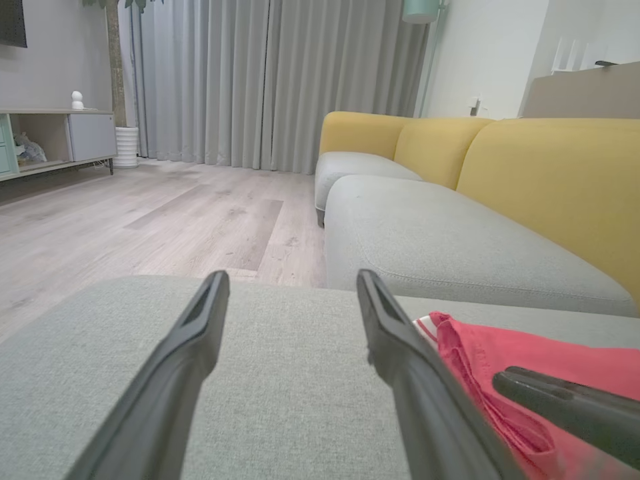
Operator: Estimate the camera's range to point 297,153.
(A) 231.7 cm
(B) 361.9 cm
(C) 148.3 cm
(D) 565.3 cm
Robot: B
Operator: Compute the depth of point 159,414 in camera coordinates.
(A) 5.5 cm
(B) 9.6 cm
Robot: A
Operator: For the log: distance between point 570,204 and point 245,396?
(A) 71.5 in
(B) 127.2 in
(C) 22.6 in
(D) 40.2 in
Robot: D
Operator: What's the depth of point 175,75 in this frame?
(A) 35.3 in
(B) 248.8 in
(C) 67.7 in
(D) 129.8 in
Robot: D
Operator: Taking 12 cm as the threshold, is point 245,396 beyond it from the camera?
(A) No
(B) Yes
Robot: B
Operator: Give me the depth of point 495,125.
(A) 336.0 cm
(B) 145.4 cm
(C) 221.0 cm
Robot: B
